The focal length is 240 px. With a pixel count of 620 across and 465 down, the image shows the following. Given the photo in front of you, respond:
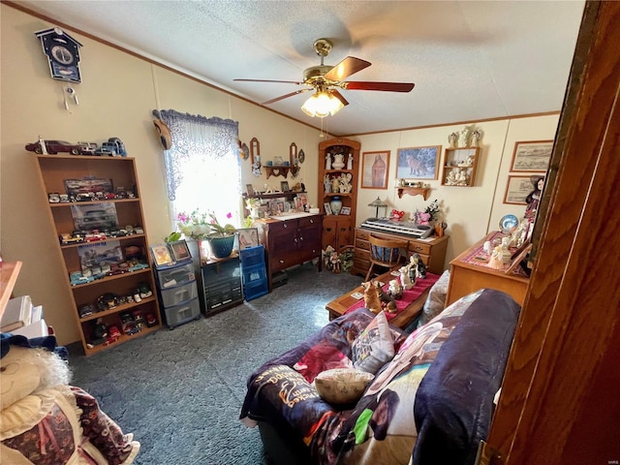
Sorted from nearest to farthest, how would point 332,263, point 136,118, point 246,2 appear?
point 246,2, point 136,118, point 332,263

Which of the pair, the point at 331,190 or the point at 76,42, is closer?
the point at 76,42

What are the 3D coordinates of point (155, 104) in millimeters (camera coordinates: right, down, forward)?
(-1429, -1187, 2232)

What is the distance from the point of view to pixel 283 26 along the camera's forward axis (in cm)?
152

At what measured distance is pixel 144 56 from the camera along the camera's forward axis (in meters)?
2.09

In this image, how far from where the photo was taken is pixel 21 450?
2.22ft

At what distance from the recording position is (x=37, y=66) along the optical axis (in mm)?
1688

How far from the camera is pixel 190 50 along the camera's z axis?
1.94 metres

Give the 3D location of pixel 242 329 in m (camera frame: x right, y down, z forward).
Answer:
(-0.65, 0.94, 2.33)

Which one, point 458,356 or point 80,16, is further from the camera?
point 80,16

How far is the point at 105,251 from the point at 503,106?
3.92m

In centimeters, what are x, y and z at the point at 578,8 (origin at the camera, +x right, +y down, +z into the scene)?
(123, -103, 111)

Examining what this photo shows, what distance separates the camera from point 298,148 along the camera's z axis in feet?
11.6

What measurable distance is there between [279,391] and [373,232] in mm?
2537

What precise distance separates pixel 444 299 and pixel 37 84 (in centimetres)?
326

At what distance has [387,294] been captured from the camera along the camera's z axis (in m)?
1.98

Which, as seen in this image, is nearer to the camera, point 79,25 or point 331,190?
point 79,25

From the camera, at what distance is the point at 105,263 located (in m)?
2.13

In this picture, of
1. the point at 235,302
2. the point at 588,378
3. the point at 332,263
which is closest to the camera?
the point at 588,378

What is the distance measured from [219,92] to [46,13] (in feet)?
4.16

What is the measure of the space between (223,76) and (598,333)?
2861 mm

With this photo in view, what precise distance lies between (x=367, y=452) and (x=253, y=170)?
2.90m

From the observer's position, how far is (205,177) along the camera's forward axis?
8.86 feet
